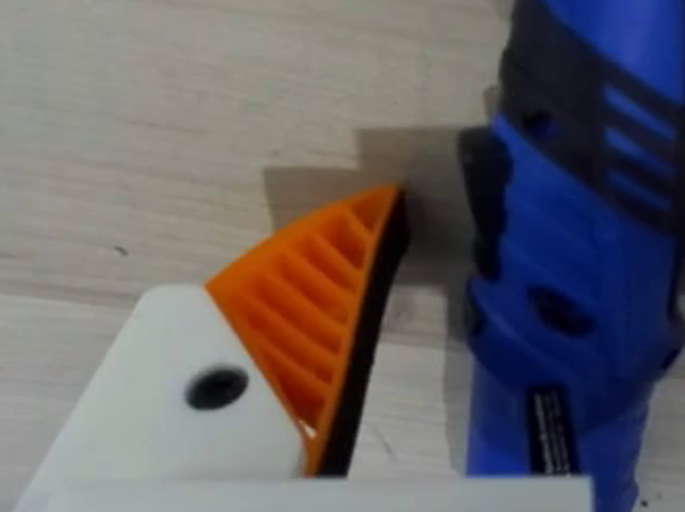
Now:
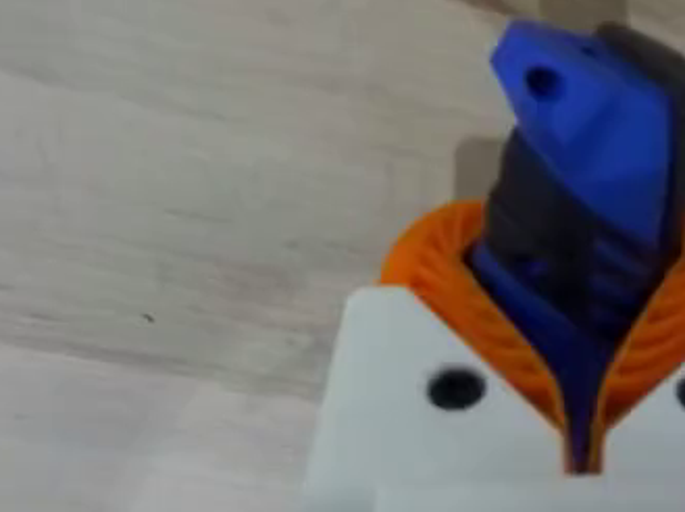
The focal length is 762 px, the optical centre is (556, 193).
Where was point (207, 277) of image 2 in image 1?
[181, 199]
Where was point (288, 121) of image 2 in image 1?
[252, 1]
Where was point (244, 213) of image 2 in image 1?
[214, 119]
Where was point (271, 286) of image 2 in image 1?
[257, 205]
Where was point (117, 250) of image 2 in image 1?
[74, 173]
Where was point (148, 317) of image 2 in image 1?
[122, 249]
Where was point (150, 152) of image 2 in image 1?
[94, 51]
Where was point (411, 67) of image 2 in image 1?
out of view
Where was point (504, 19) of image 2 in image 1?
out of view
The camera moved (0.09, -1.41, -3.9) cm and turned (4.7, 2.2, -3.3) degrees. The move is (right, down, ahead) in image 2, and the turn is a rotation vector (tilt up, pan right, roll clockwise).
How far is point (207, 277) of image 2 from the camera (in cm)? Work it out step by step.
Match in image 1: (181, 199)
Lens distortion: small
Corrected for the turn = (181, 199) rotated by (-4.7, -2.2, 3.3) degrees = (141, 239)
Shift in x = 141 - 207 = -66 px
Pixels from centre = 141 - 556 = -415 px
Depth = (focal length * move right - pixels from centre * move ahead) / shift = (762 * 0.09 - (-415) * (-3.9)) / (-66) = (68.58 - 1618.5) / (-66) = -1549.92 / (-66) = 23.5 cm
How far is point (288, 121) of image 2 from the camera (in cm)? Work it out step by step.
Match in image 1: (252, 1)
Lens distortion: small
Corrected for the turn = (252, 1) rotated by (-4.7, -2.2, 3.3) degrees = (233, 46)
Shift in y = 46 - 121 = -75 px
Pixels from centre = 46 - 193 = -147 px
Depth = (focal length * move down - pixels from centre * move ahead) / shift = (762 * (-1.41) - (-147) * (-3.9)) / (-75) = (-1074.42 - 573.3) / (-75) = -1647.72 / (-75) = 22.0 cm
